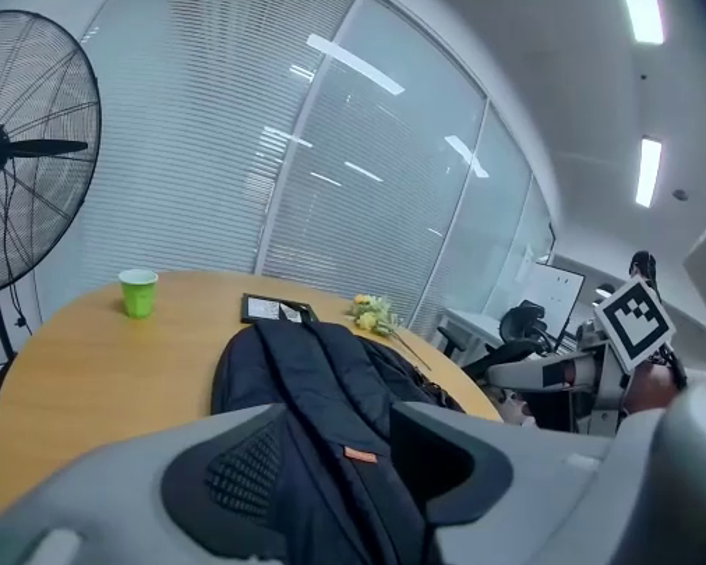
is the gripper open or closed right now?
The gripper is open.

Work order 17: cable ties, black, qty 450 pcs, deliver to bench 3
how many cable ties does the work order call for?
It calls for 450 pcs.

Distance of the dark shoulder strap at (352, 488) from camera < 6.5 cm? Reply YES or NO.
NO

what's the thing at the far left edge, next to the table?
It's a large black fan with a wire cage.

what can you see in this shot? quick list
A backpack, a cup, a dark framed item, some flowers, a table, a fan, a whiteboard, a chair and a black-and-white square marker.

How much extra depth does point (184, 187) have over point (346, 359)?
Point (184, 187) is 28.0 cm farther back.

